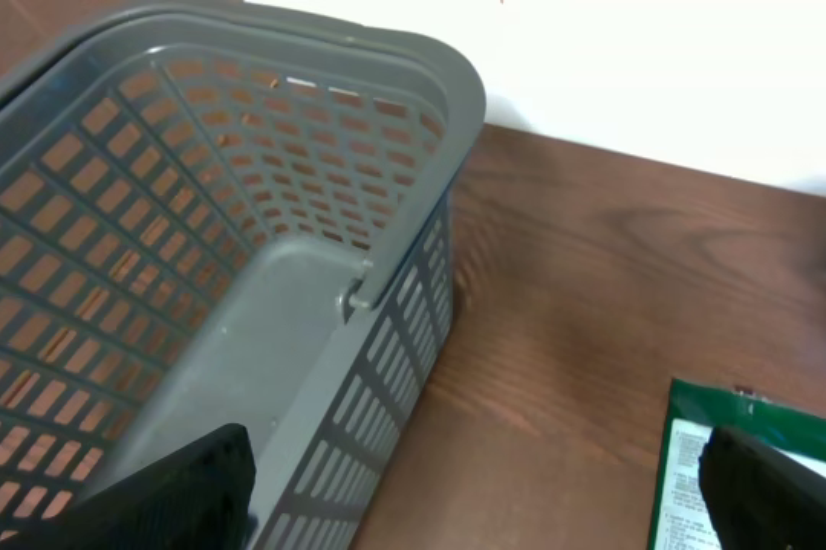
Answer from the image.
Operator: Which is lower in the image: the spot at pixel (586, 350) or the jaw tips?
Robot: The jaw tips are lower in the image.
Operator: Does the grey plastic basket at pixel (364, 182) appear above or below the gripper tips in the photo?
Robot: The grey plastic basket at pixel (364, 182) appears above the gripper tips in the photo.
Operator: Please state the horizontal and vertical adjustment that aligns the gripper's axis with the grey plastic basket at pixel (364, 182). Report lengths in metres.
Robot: It's 0.092m left and 0.040m down.
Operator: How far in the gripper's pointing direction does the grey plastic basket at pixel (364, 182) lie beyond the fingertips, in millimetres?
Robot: Something like 337mm.
